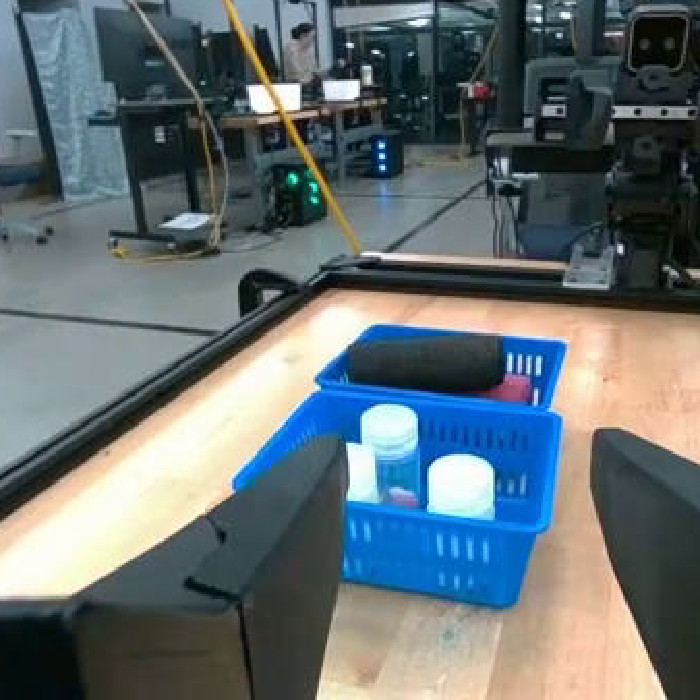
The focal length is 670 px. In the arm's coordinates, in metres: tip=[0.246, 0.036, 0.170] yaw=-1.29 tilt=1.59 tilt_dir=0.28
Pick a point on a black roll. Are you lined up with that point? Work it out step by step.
Black roll: at (423, 361)
Spot straight below the gripper: below the image
Offset right in the image ≈ -0.003 m
Offset up in the image ≈ 0.317 m
Image right, in the arm's axes = (cos(yaw), sin(yaw)) = (cos(-1.29), sin(-1.29)) = (0.277, -0.961)
Image up, in the arm's axes = (-sin(yaw), cos(yaw)) = (0.961, 0.277)
Move = offset right * image right + offset up * image up = -0.003 * (0.277, -0.961) + 0.317 * (0.961, 0.277) = (0.304, 0.091) m
Target = tip + move = (0.246, 0.036) + (0.304, 0.091) = (0.550, 0.127) m
Distance to move = sqrt(0.304^2 + 0.091^2) = 0.317 m
Lined up (within 0.02 m)? 0.317 >= 0.02, so no
